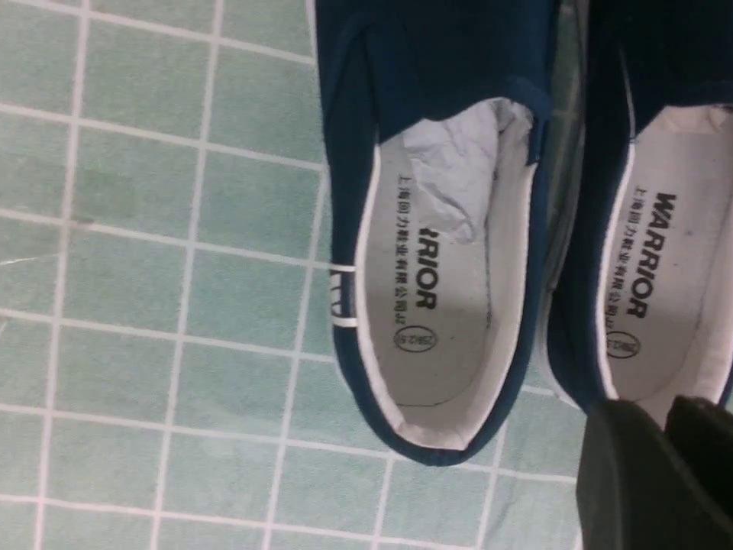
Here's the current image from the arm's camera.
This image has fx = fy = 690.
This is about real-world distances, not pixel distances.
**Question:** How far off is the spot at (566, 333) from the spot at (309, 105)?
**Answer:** About 135 millimeters.

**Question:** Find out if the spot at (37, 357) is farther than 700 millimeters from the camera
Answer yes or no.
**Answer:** No.

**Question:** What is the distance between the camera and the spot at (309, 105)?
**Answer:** About 279 millimeters.

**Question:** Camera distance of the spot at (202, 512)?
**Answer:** About 304 millimeters.

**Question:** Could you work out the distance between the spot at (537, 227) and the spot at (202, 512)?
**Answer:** About 190 millimeters.

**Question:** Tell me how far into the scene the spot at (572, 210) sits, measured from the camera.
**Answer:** About 267 millimeters.

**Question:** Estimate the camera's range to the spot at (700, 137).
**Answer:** About 258 millimeters.

